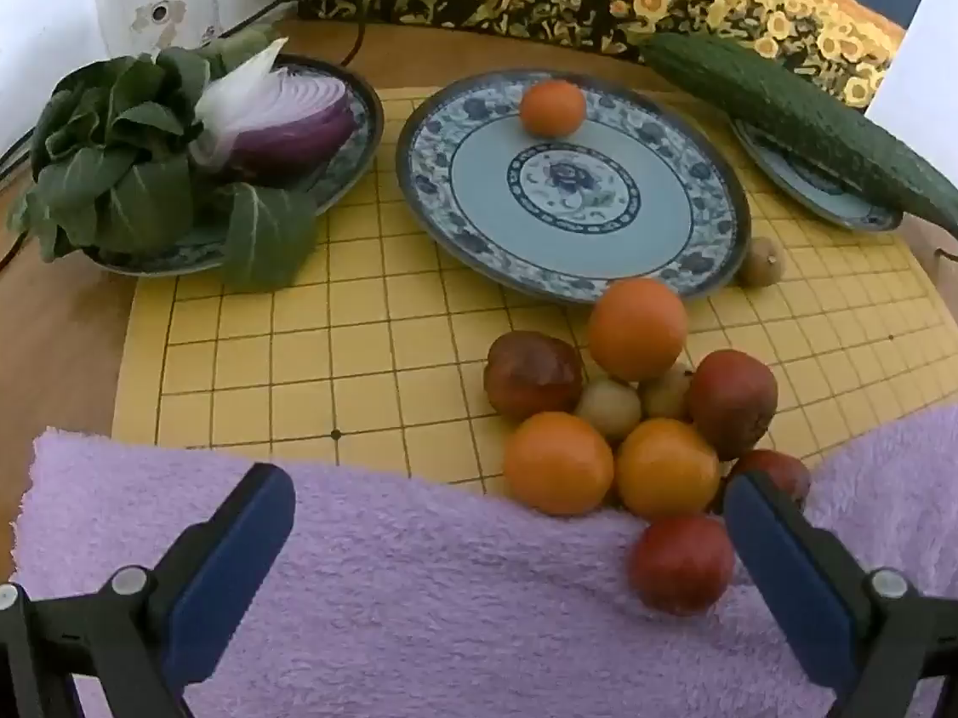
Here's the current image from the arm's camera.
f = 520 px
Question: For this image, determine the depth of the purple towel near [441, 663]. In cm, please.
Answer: roughly 12.8 cm

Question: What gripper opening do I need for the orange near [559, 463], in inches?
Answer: roughly 1.3 in

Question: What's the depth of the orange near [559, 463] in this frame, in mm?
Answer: roughly 150 mm

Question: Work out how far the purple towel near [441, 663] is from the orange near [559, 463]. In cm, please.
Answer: roughly 7.1 cm

